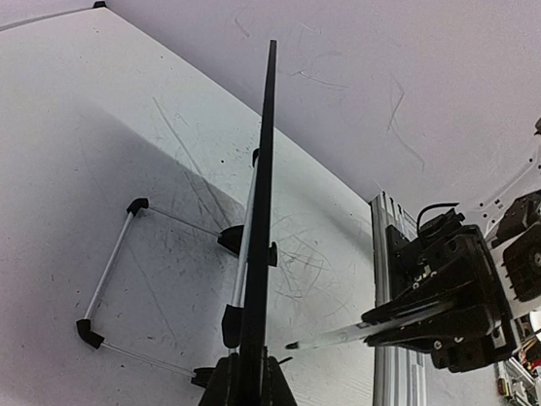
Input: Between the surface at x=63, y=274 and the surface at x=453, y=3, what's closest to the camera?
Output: The surface at x=63, y=274
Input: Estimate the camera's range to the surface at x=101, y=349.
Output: 21.7 cm
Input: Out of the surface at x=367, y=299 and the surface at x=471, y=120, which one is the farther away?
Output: The surface at x=471, y=120
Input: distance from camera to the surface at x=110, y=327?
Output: 23.2 cm
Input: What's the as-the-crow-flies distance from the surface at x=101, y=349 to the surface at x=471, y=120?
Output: 70.6 cm
